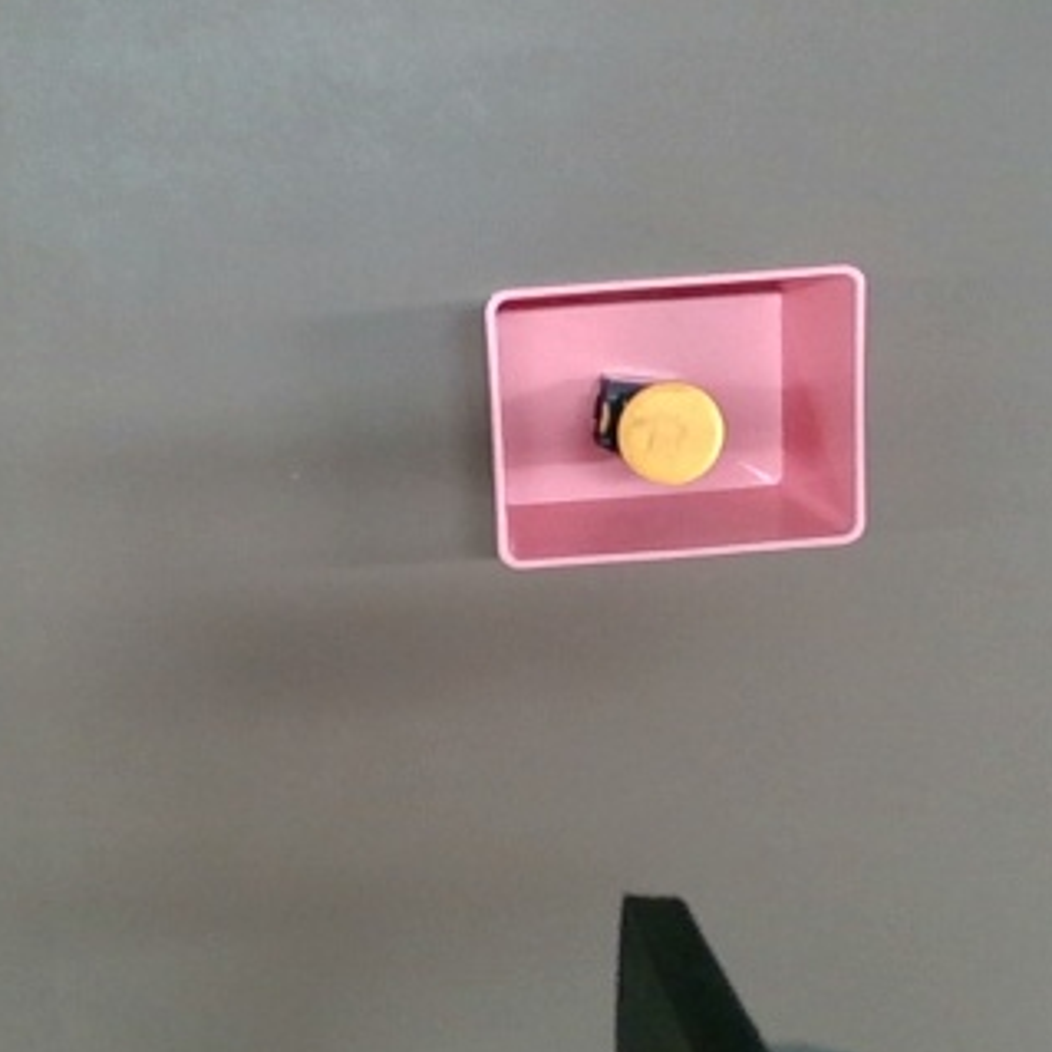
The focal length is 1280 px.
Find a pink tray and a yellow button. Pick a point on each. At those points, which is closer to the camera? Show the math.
Pink tray: pixel (770, 341), depth ≈ 55.4 cm
Yellow button: pixel (674, 427), depth ≈ 47.9 cm
Comparison: 47.9 < 55.4
Answer: yellow button
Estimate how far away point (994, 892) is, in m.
0.600
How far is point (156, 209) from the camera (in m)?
0.541
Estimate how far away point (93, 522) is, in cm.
56.5
